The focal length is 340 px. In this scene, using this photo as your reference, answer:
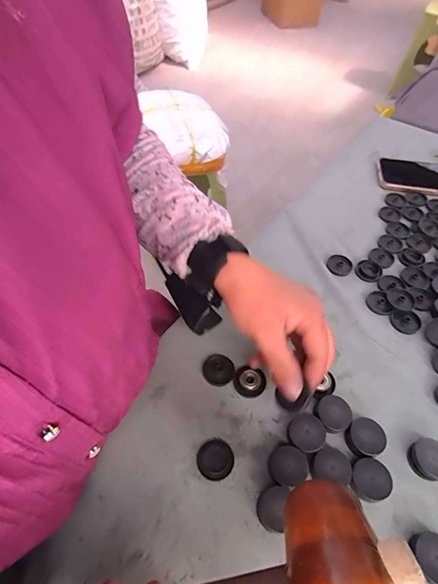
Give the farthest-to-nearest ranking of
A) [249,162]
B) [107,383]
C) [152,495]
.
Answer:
1. [249,162]
2. [152,495]
3. [107,383]

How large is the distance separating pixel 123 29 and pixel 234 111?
2.292 meters

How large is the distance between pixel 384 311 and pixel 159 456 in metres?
0.298

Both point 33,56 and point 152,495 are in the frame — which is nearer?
point 33,56

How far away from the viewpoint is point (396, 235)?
49.0 centimetres

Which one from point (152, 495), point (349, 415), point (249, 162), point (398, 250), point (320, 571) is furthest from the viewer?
point (249, 162)

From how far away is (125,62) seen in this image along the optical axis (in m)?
0.249

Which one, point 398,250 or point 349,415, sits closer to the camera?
point 349,415

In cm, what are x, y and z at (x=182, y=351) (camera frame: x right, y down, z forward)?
(-4.0, 6.5, 37.6)

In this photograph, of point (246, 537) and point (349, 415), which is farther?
point (349, 415)

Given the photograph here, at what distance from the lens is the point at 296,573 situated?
6.98 inches

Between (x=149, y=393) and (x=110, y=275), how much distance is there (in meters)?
0.148

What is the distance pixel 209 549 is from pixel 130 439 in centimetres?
11.0

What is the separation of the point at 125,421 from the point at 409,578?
0.792 ft

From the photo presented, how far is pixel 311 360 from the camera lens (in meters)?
0.296

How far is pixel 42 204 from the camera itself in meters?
0.194

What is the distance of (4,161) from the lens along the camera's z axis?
0.175 m

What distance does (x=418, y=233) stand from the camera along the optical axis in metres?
0.487

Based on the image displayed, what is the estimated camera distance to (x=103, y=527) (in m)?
0.280

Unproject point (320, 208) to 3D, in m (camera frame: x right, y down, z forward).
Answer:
(0.163, -0.134, 0.546)

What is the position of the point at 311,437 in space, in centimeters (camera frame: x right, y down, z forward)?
(8.5, 13.3, 31.4)

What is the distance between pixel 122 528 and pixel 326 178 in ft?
1.917

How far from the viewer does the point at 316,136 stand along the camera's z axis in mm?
1956
